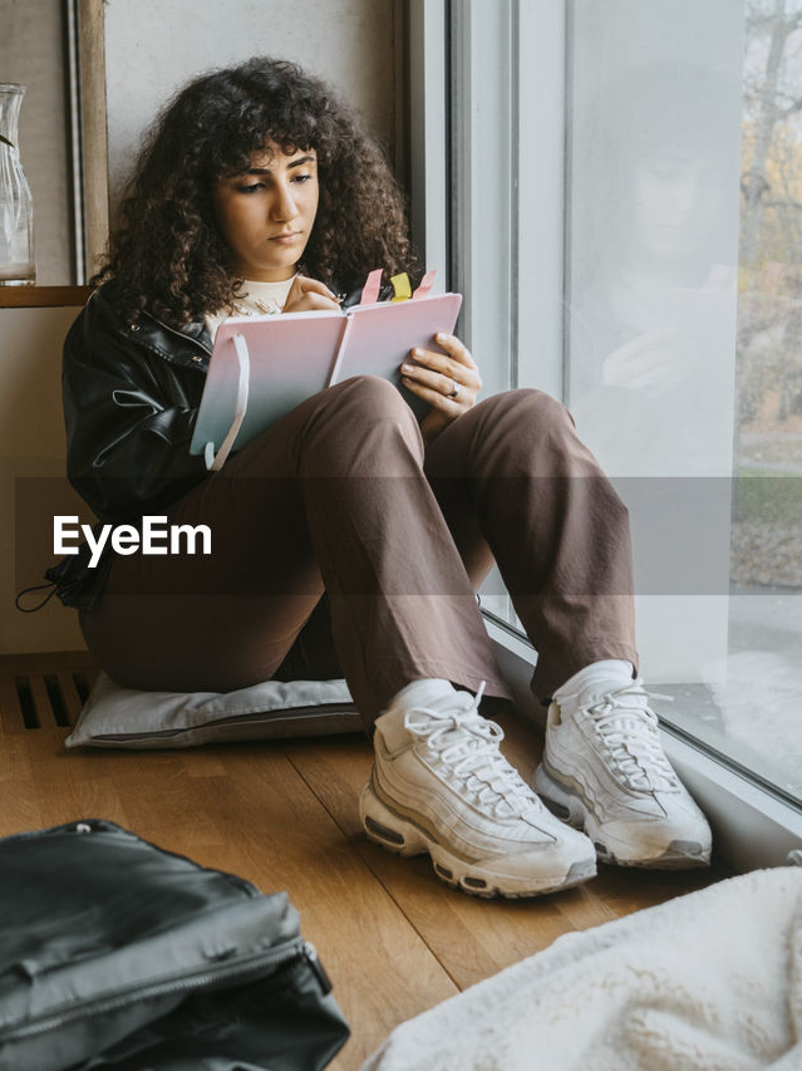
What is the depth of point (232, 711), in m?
1.600
